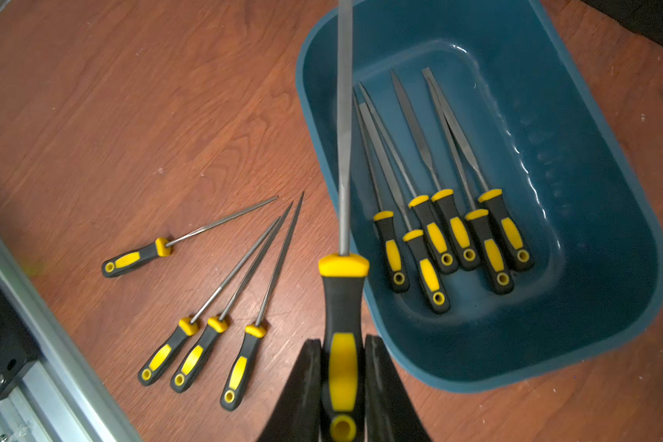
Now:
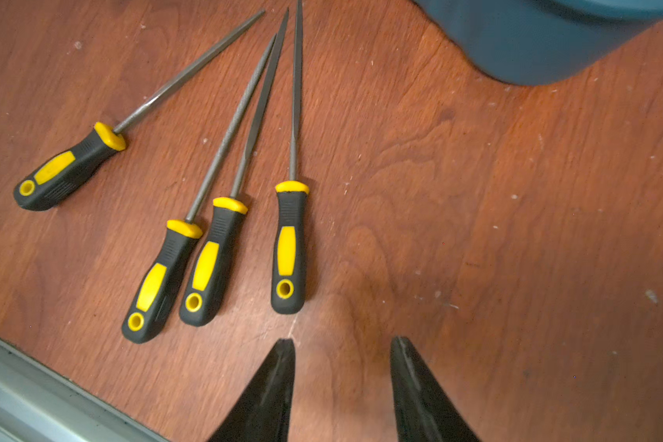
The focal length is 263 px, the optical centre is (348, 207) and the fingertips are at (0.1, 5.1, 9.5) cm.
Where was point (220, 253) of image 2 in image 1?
[202, 354]
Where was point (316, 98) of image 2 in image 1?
[290, 272]
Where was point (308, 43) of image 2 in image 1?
[297, 231]
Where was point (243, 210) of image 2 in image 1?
[224, 330]
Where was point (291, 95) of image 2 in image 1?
[275, 263]
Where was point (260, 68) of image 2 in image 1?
[262, 236]
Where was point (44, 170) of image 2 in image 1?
[121, 259]
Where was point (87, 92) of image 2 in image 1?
[158, 205]
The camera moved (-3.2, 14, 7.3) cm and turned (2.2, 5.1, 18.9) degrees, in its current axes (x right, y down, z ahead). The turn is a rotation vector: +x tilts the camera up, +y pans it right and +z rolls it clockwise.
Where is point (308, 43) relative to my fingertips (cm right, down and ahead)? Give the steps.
Same point in image 1: (297, 231)
Lens distortion: small
With the camera's turn undone = (297, 231) rotated by (-2.2, -5.1, -18.9) degrees = (285, 261)
Disparity in y = 261 - 43 = 218 px
Pixels from centre = 261 - 207 = 54 px
Depth = (focal length * move down - pixels from centre * move ahead) / disparity = (263 * 14 - 54 * 7.3) / 218 = (3682 - 394.2) / 218 = 3287.8 / 218 = 15.1 cm
Right of the camera ~ -2.3 cm
Down from the camera ~ -8.8 cm
Offset = (right, down, depth) - fingertips = (-2.3, -8.8, 15.1) - (0.1, 5.1, 9.5) = (-2.4, -13.9, 5.6) cm
Between the fingers? no
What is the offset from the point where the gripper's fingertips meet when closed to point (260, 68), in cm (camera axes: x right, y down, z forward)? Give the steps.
Same point in image 1: (262, 236)
Lens distortion: small
With the camera's turn undone = (262, 236) rotated by (-2.2, -5.1, -18.9) degrees = (251, 279)
Disparity in y = 279 - 68 = 211 px
Pixels from centre = 279 - 207 = 72 px
Depth = (focal length * move down - pixels from centre * move ahead) / disparity = (263 * 14 - 72 * 7.3) / 211 = (3682 - 525.6) / 211 = 3156.4 / 211 = 15.0 cm
Right of the camera ~ -5.0 cm
Down from the camera ~ -7.3 cm
Offset = (right, down, depth) - fingertips = (-5.0, -7.3, 15.0) - (0.1, 5.1, 9.5) = (-5.1, -12.4, 5.5) cm
Between the fingers? no
